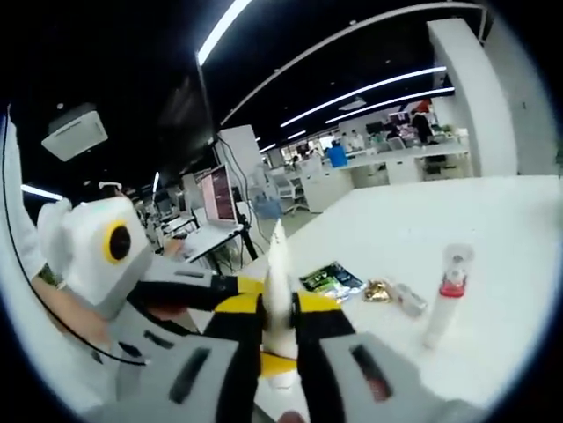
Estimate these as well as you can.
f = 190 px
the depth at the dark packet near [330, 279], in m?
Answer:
0.42
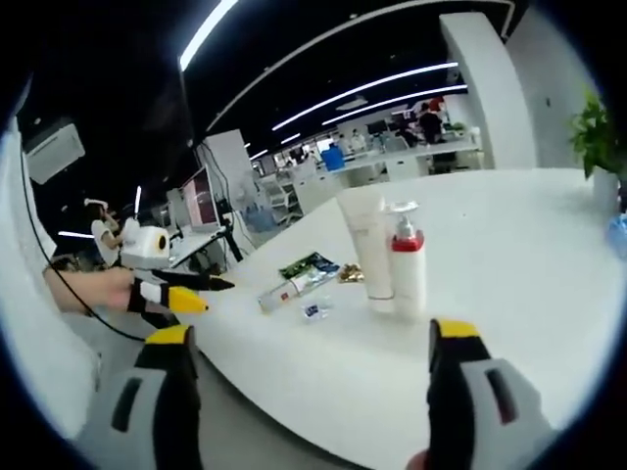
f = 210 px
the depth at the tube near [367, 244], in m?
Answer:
0.25
